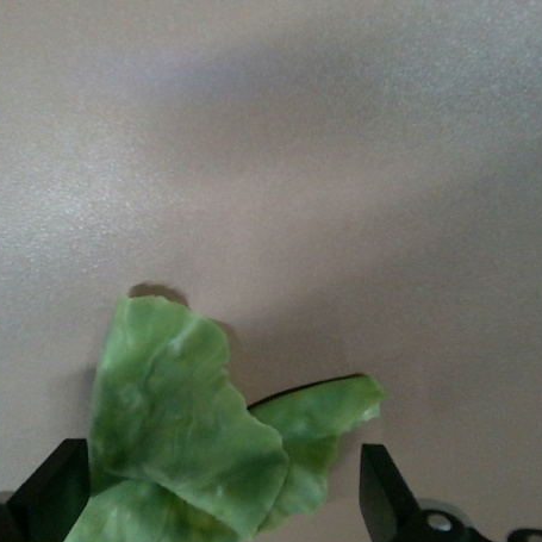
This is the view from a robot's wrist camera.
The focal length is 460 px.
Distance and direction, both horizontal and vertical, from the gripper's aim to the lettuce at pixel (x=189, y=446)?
Left 0.9cm, up 1.8cm
